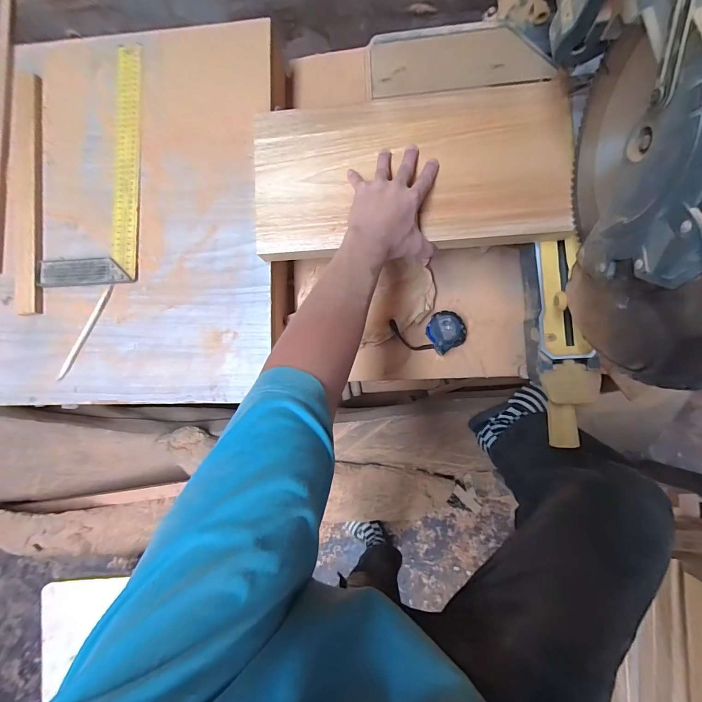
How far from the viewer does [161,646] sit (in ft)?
0.515

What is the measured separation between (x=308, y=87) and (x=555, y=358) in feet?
2.097

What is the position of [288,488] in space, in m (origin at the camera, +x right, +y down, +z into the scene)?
(-0.039, 0.087, 0.223)

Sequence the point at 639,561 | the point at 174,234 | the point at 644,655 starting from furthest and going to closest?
the point at 644,655 > the point at 174,234 > the point at 639,561

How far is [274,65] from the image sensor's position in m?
0.589

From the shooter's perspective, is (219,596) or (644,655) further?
(644,655)

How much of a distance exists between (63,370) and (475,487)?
129.2 cm

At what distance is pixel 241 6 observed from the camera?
40.74 inches

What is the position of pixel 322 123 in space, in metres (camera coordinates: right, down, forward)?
(-0.041, -0.332, 0.514)

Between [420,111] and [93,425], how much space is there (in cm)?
124.3

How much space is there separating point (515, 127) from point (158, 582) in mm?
615

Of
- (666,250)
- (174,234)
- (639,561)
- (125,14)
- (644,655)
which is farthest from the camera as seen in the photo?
(125,14)

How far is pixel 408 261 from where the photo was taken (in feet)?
1.920

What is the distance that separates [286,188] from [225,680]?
0.521 m

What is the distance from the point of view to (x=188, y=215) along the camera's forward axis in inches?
21.48

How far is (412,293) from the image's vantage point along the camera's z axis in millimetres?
579

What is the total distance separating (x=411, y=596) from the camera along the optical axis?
1.310m

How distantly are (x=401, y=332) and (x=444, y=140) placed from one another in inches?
11.15

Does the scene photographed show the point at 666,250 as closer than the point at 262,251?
Yes

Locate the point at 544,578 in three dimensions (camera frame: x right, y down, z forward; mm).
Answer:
(228, 267, 413)

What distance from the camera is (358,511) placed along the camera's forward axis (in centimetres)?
109.8

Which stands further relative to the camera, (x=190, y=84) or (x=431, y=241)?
(x=190, y=84)

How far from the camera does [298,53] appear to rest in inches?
47.04
